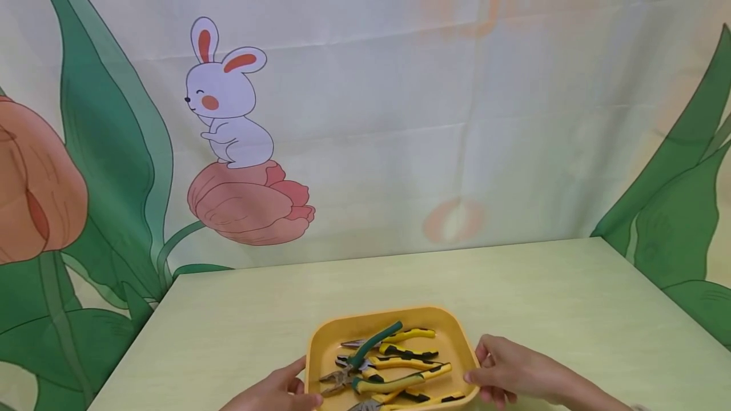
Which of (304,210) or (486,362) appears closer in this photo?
(486,362)

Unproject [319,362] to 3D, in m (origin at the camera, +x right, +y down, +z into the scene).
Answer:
(-0.087, 0.288, 0.498)

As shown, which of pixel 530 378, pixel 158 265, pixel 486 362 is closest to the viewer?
pixel 530 378

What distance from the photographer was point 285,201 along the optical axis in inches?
23.59

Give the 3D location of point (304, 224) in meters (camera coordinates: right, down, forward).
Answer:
(-0.145, 0.048, 0.640)

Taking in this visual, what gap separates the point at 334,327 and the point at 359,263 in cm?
28.0

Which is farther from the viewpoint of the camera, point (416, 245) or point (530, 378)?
point (416, 245)

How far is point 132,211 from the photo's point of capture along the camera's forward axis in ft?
1.93

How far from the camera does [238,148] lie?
51.8cm

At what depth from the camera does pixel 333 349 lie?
0.51 m

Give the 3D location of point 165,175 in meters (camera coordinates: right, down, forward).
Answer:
(-0.368, -0.057, 0.543)

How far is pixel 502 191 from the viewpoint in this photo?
25.69 inches

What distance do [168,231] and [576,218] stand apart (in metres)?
0.89

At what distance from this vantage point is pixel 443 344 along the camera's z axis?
0.51 meters

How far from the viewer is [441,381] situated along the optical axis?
0.47m

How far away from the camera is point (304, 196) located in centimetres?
59.5

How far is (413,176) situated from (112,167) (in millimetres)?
534

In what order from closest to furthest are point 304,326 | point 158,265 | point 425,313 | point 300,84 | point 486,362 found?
point 486,362
point 300,84
point 425,313
point 304,326
point 158,265

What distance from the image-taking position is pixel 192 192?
572 mm

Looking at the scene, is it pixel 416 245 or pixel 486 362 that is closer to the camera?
pixel 486 362

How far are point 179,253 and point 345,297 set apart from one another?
1.263 ft

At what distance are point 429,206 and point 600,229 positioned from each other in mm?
418

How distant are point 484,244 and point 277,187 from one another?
19.81 inches
